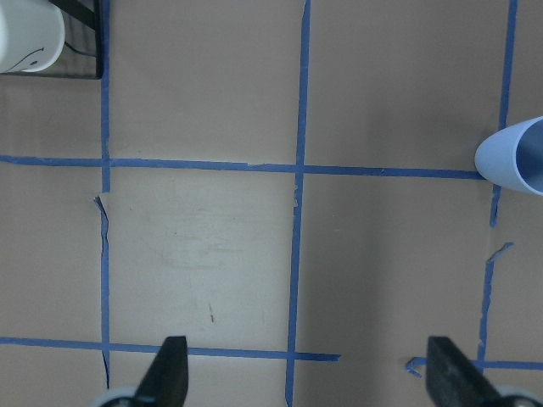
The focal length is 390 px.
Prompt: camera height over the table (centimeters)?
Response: Around 49 centimeters

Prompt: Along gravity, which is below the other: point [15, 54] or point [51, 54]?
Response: Point [51, 54]

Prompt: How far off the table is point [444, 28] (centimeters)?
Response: Around 0 centimeters

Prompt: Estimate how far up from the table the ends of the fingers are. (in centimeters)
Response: Around 33 centimeters

